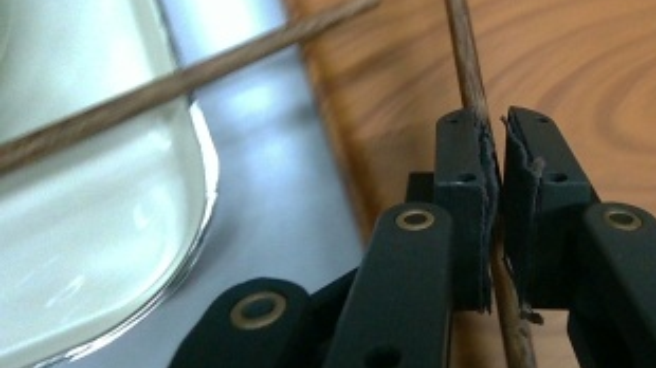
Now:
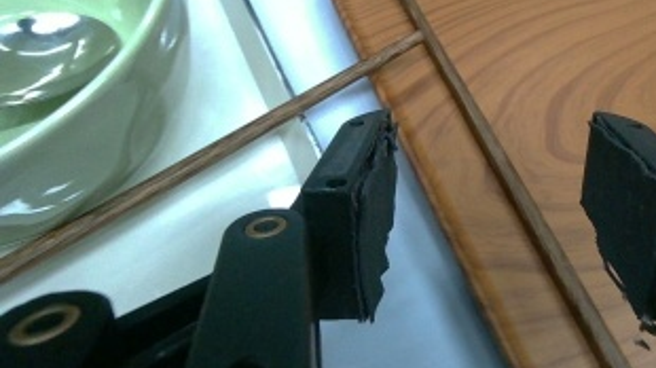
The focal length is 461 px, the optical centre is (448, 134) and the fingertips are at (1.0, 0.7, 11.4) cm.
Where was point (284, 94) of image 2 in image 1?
[167, 63]
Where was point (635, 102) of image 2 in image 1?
[643, 112]
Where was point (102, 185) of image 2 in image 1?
out of view
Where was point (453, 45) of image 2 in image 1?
[422, 13]
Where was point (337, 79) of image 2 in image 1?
[246, 49]
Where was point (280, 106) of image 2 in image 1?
[155, 83]
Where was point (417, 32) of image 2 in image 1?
out of view
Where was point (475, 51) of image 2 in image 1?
[448, 25]
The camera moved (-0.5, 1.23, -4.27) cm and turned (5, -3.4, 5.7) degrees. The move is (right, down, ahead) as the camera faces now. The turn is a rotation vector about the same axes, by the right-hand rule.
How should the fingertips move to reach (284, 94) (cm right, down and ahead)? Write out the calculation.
Match in image 1: (167, 63)
Lens distortion: small
With the camera's turn undone = (167, 63) rotated by (-5, 3.4, -5.7) degrees = (202, 131)
Shift in x = 202 - 284 = -82 px
Pixels from centre = 202 - 448 = -246 px
Depth = (focal length · move right - pixels from centre · move ahead) / shift = (461 · (-0.5) - (-246) · (-4.27)) / (-82) = (-230.5 - 1050.42) / (-82) = -1280.92 / (-82) = 15.6 cm
Right of the camera = (x - centre x) · depth / focal length = (284 - 448) · 15.6 / 461 = -5.5 cm
Down from the camera = (y - centre y) · depth / focal length = (94 - 134) · 15.6 / 461 = -1.4 cm
Offset = (right, down, depth) - fingertips = (-5.5, -1.4, 15.6) - (1.0, 0.7, 11.4) = (-6.5, -2.1, 4.2) cm
Between the fingers? no
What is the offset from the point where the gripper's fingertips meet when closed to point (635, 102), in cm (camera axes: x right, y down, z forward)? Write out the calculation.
Match in image 1: (643, 112)
Lens distortion: small
With the camera's turn undone = (643, 112) rotated by (-5, 3.4, -5.7) degrees = (674, 131)
Shift in x = 674 - 635 = 39 px
Pixels from centre = 674 - 448 = 226 px
Depth = (focal length · move right - pixels from centre · move ahead) / shift = (461 · (-0.5) - 226 · (-4.27)) / 39 = (-230.5 - (-965.02)) / 39 = 734.52 / 39 = 18.8 cm
Right of the camera = (x - centre x) · depth / focal length = (635 - 448) · 18.8 / 461 = 7.6 cm
Down from the camera = (y - centre y) · depth / focal length = (102 - 134) · 18.8 / 461 = -1.3 cm
Offset = (right, down, depth) - fingertips = (7.6, -1.3, 18.8) - (1.0, 0.7, 11.4) = (6.6, -2.0, 7.4) cm
Between the fingers? no
